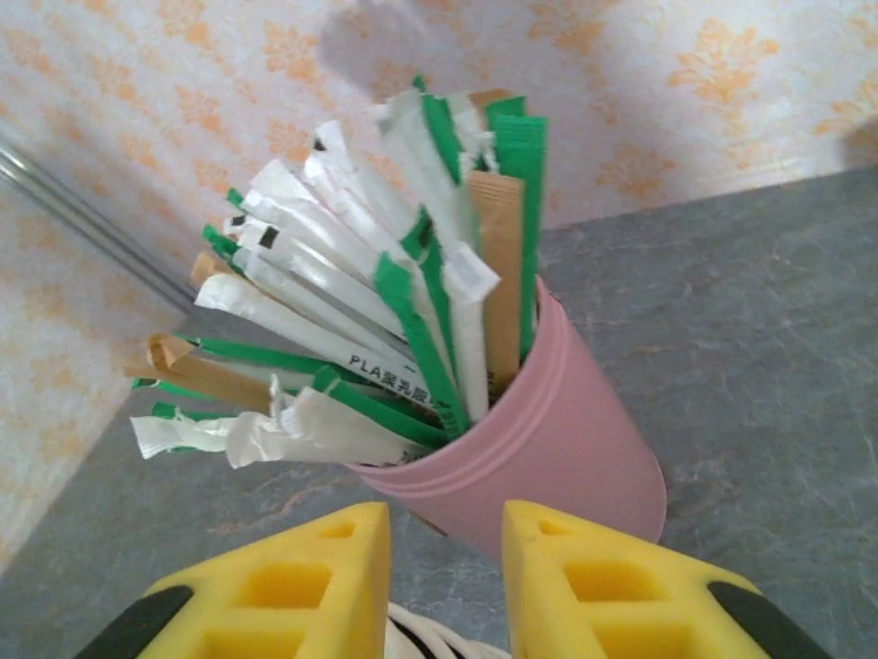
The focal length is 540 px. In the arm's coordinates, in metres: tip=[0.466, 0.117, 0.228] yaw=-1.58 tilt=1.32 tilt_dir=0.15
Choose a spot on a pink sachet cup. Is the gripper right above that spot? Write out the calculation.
Pink sachet cup: pixel (549, 440)
Going straight down, the gripper lands: below the image
Gap right in the image ~ -0.006 m
Gap up in the image ~ 0.068 m
Image right, in the arm's axes = (cos(yaw), sin(yaw)) = (cos(-1.58), sin(-1.58)) = (-0.009, -1.000)
Image up, in the arm's axes = (-sin(yaw), cos(yaw)) = (1.000, -0.009)
Move = gap right * image right + gap up * image up = -0.006 * (-0.009, -1.000) + 0.068 * (1.000, -0.009) = (0.068, 0.005) m
Target = tip + move = (0.466, 0.117) + (0.068, 0.005) = (0.534, 0.122) m
Length of the move = sqrt(0.068**2 + 0.005**2) = 0.068 m
Lined up (within 0.02 m)? 0.068 >= 0.02, so no
